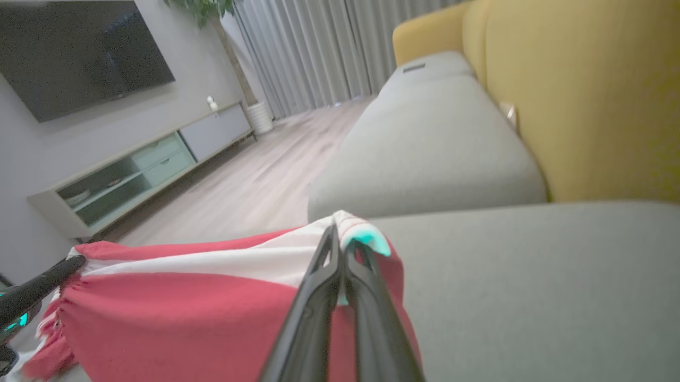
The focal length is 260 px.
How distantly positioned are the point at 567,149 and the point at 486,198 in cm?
15.9

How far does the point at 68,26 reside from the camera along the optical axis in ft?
5.858

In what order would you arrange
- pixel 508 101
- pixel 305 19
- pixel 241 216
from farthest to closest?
pixel 305 19 > pixel 241 216 > pixel 508 101

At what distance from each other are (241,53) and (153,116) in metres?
1.766

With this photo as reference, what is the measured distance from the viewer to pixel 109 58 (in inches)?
80.38

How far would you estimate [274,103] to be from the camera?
4.093 metres

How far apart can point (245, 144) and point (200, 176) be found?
2.795ft

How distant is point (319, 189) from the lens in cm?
73.7

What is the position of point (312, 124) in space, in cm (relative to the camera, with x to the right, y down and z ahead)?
(-32.8, -103.2, 308.1)

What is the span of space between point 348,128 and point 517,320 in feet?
7.912

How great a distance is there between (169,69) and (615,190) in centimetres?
333.1

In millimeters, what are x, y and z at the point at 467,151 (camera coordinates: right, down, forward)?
(308, -148, 633)

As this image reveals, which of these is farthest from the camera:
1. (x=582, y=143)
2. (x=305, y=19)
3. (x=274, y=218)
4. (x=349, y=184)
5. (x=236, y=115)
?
(x=305, y=19)

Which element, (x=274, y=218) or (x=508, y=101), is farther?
(x=274, y=218)

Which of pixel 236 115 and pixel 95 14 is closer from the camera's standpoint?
pixel 95 14

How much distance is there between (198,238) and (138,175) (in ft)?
3.366

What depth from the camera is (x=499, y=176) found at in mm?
545

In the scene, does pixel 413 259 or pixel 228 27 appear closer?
pixel 413 259

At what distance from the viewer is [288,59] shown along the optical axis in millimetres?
3656

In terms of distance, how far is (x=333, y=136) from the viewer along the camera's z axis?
2.419 metres

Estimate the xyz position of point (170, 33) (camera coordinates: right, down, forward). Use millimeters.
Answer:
(-1766, -1864, 2637)

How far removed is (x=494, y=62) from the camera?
1059 millimetres

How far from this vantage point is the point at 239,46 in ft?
11.627
